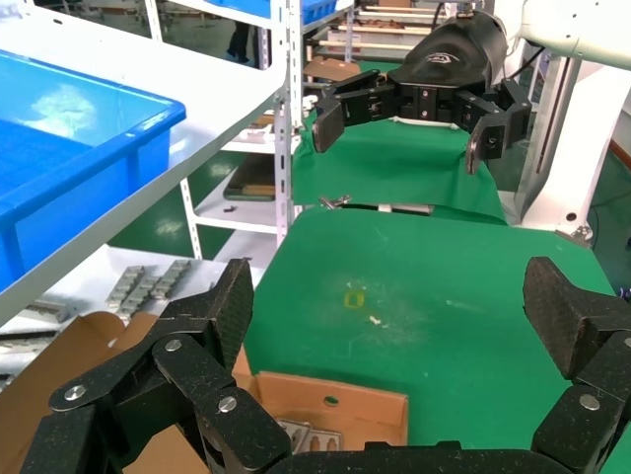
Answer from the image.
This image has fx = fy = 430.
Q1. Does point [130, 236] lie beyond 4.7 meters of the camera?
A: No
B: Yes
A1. A

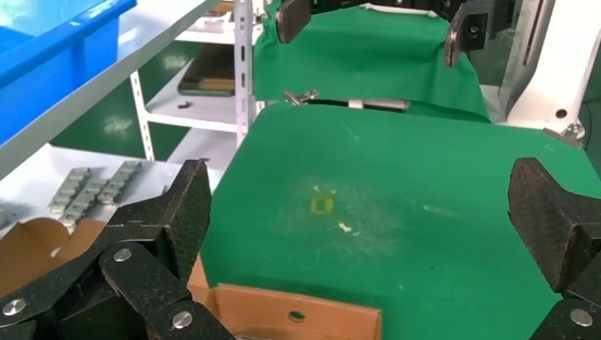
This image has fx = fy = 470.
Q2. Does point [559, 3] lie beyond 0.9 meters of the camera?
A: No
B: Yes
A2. B

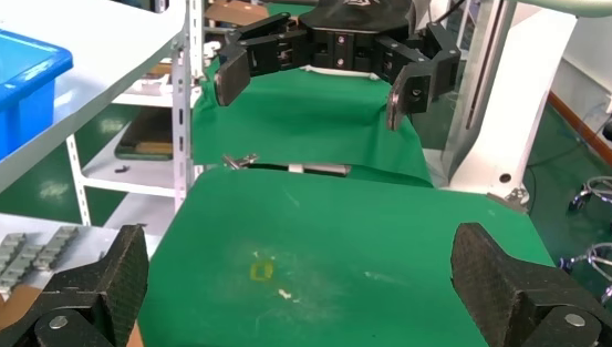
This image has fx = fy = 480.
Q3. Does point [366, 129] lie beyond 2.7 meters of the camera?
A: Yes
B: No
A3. B

